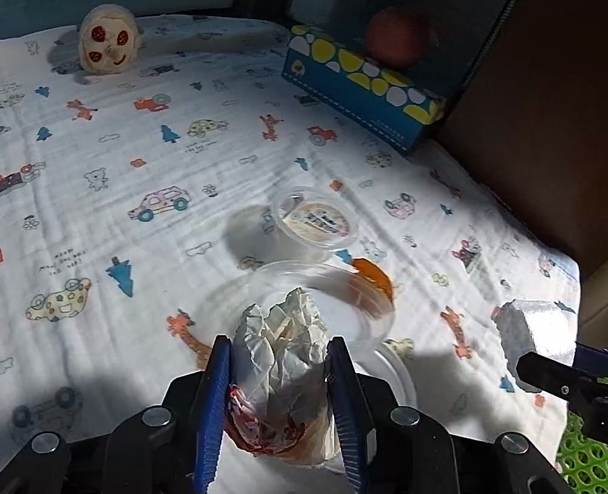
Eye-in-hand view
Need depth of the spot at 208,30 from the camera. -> 51.3 centimetres.
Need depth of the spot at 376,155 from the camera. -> 43.2 centimetres.
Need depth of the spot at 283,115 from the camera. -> 42.9 centimetres.
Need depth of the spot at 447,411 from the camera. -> 24.2 centimetres.
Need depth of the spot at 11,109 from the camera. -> 29.2 centimetres.
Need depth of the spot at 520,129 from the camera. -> 41.1 centimetres.
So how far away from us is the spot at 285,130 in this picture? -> 40.7 centimetres.
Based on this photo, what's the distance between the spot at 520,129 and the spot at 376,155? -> 20.3 centimetres.
